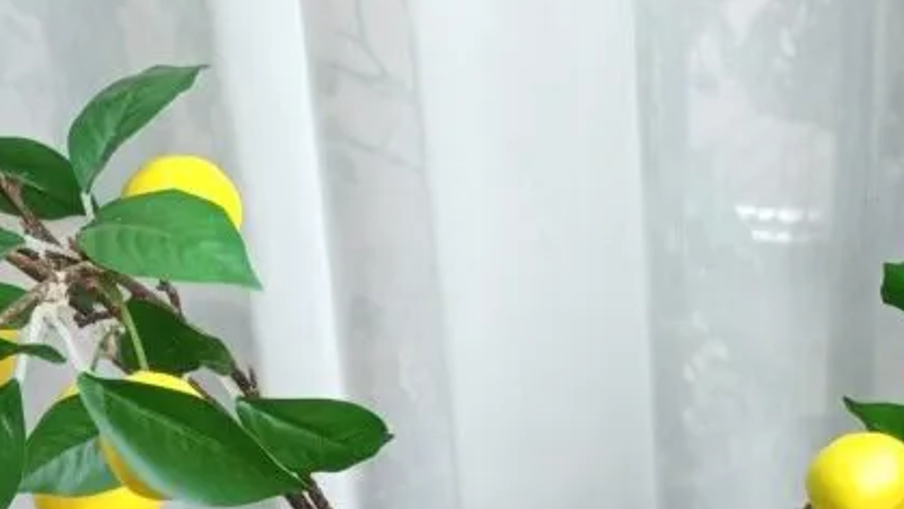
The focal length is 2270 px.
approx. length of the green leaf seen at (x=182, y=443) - 2.9 inches
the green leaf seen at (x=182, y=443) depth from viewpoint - 28.3 inches
